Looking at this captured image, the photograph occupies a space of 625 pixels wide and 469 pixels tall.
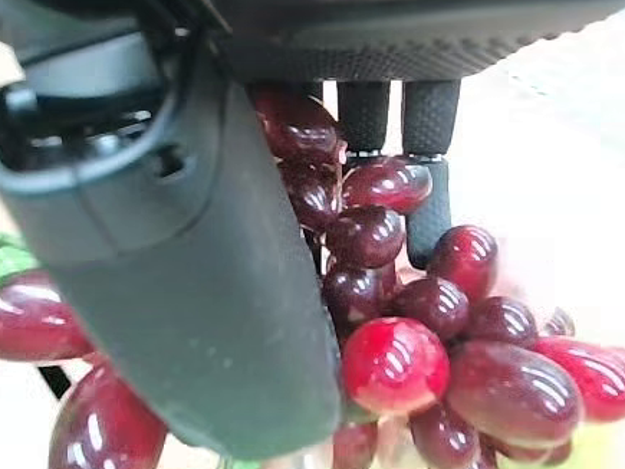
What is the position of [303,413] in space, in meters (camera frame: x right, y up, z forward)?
(-0.002, -0.034, 0.085)

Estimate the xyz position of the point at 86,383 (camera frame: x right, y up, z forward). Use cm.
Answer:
(-4.9, -3.2, 9.7)

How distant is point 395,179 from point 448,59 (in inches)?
1.86

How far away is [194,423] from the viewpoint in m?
0.08

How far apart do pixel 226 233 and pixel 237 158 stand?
1.1 cm

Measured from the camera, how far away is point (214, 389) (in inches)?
3.02

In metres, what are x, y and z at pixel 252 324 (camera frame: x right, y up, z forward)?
(-0.010, -0.014, 0.071)

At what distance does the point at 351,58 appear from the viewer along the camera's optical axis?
0.237 feet

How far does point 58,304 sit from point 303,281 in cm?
5.9

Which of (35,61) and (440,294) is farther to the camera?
(440,294)

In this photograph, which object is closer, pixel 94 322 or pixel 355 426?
pixel 94 322

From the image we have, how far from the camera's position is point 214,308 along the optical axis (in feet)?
0.22

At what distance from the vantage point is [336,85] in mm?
123

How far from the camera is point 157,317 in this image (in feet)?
0.21

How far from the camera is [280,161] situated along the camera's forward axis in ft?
0.35

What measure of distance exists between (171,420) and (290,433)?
0.075 ft

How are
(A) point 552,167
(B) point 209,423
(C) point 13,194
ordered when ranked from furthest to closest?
(A) point 552,167 > (B) point 209,423 > (C) point 13,194

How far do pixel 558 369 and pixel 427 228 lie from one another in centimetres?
5.8

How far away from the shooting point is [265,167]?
6.7 centimetres

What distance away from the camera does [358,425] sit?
0.342ft

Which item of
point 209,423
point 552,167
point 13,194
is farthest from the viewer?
point 552,167

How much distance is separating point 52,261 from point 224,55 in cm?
3.7

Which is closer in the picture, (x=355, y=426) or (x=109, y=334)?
(x=109, y=334)
